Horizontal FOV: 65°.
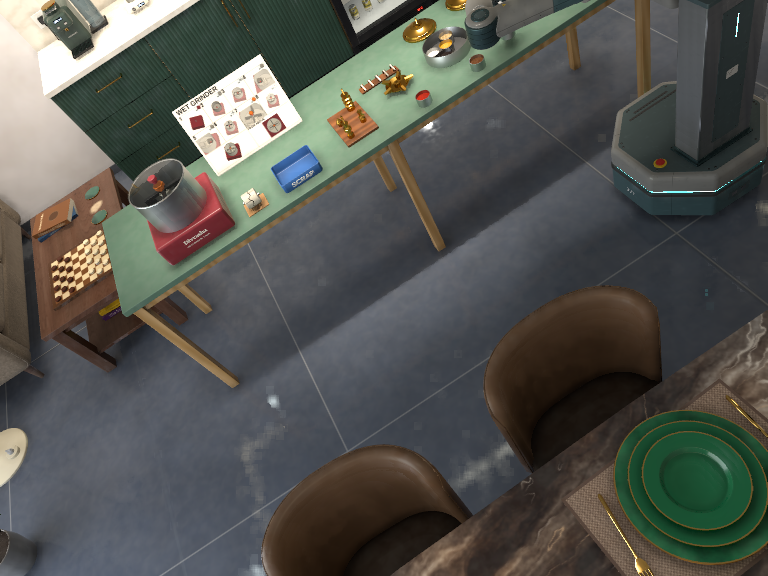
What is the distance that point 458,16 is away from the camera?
99.30 inches

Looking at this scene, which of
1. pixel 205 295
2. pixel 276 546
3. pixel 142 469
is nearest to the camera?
pixel 276 546

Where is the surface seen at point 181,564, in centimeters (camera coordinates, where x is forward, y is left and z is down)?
(242.9, 81.5, 111.3)

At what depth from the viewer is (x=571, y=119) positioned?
9.828ft

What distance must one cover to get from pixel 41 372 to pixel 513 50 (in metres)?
2.94

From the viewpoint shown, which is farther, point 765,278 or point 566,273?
point 566,273

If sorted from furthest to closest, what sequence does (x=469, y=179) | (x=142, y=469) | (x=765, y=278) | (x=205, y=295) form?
(x=205, y=295), (x=469, y=179), (x=142, y=469), (x=765, y=278)

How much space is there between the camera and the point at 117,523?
2.65 metres

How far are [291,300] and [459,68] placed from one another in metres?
1.36

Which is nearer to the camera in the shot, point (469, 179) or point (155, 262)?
point (155, 262)

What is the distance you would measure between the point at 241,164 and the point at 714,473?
6.550ft

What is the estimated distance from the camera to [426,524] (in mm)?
1701

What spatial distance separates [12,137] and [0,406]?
1.69 meters

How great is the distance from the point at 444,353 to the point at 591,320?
40.07 inches

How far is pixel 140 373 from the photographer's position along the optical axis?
3097 millimetres

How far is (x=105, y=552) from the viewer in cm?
258.6

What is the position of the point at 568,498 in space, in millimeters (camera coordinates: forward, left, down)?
(1334, -408, 465)

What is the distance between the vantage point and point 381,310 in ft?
9.08

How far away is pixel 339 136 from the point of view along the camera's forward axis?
236.6 cm

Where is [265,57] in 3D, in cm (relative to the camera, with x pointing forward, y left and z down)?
(360.0, 70.7, -137.5)

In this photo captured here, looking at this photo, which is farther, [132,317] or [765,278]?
[132,317]

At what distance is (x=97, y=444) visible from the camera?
2937 millimetres

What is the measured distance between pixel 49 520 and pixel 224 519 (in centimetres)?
95.5
